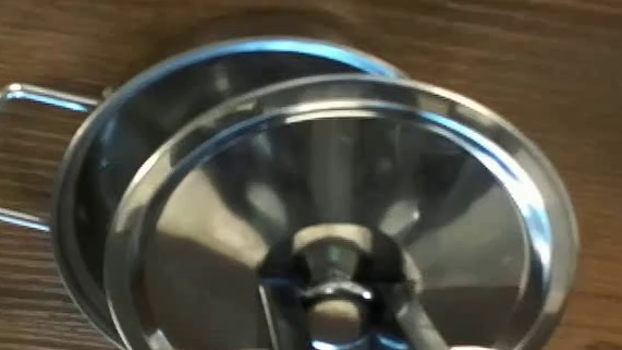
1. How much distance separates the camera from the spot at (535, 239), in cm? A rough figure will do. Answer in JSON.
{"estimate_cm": 19}
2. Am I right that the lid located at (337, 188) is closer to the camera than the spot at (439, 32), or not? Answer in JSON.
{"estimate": true}
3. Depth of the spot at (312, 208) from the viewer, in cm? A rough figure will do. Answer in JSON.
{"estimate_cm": 18}
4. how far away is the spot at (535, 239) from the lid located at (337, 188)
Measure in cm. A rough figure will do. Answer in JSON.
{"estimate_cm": 5}
